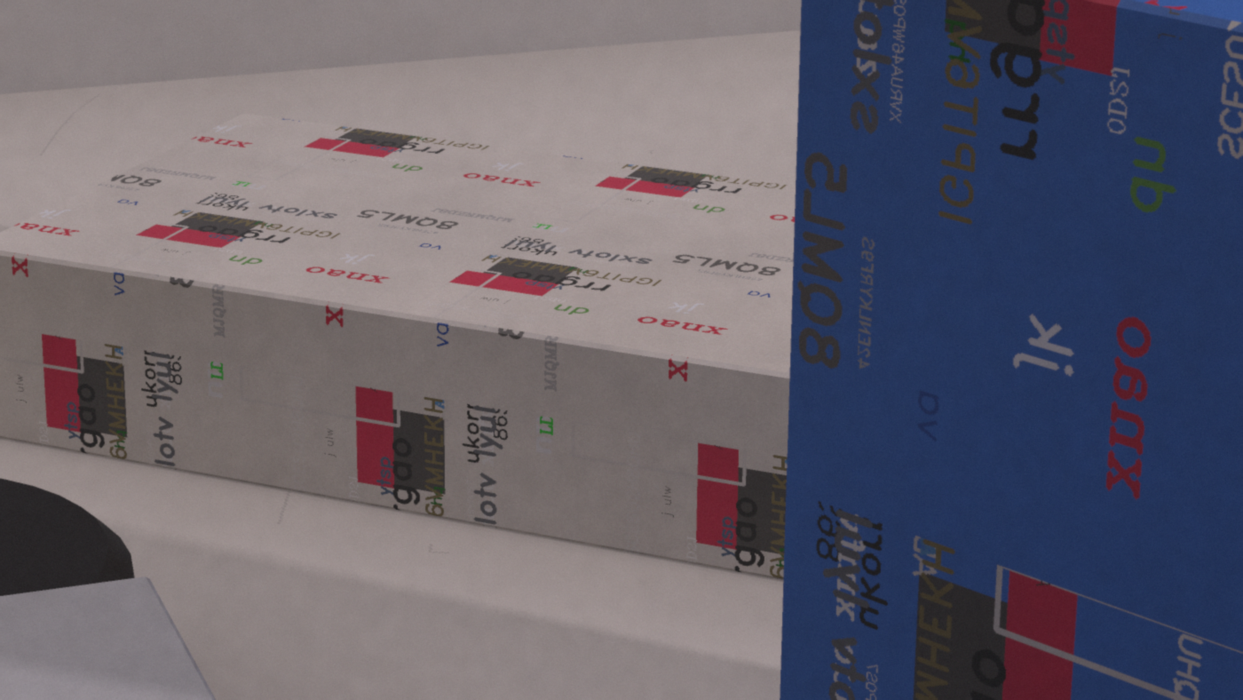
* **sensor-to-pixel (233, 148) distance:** 708 mm
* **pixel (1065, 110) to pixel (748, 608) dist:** 256 mm
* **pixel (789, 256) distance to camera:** 638 mm
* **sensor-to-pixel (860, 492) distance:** 365 mm
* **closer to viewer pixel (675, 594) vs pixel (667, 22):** Pixel (675, 594)
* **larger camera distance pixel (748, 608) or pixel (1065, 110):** Pixel (748, 608)
